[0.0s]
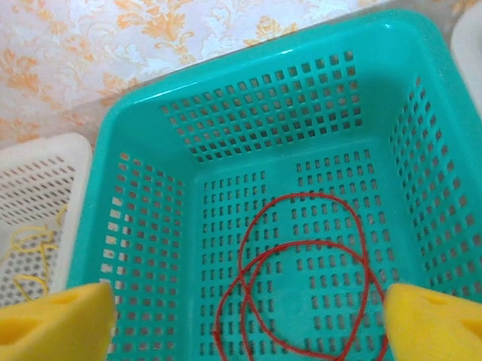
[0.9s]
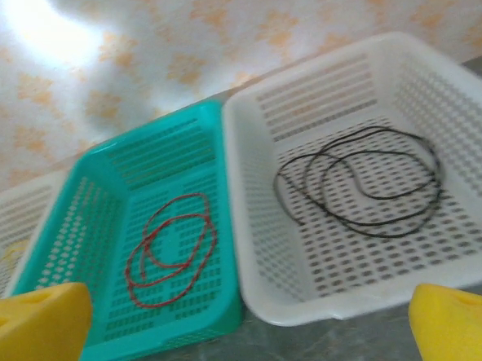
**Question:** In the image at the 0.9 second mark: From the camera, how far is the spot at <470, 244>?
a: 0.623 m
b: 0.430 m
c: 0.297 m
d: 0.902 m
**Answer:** c: 0.297 m

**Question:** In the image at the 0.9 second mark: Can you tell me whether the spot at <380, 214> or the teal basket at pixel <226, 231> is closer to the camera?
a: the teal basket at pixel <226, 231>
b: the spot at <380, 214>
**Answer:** a: the teal basket at pixel <226, 231>

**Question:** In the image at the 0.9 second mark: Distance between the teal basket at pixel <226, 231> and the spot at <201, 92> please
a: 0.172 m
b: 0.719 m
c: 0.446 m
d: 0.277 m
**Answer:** d: 0.277 m

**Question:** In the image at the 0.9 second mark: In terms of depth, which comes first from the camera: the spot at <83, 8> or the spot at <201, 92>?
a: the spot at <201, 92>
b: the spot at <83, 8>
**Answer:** b: the spot at <83, 8>

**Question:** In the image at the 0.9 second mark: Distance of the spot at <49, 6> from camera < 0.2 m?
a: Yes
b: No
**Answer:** b: No

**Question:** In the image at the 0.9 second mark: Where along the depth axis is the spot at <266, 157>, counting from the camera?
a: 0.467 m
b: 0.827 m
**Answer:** a: 0.467 m

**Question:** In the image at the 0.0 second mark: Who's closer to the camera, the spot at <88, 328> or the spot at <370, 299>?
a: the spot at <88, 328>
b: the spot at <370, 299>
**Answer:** a: the spot at <88, 328>

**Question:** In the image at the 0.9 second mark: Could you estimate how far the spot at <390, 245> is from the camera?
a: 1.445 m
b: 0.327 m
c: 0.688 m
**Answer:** b: 0.327 m

